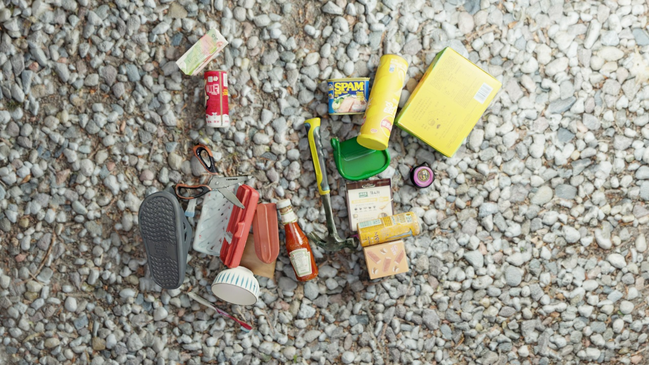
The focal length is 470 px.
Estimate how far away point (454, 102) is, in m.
1.061
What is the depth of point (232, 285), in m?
1.111
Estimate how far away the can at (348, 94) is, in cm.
110.1
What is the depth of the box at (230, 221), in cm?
113.7
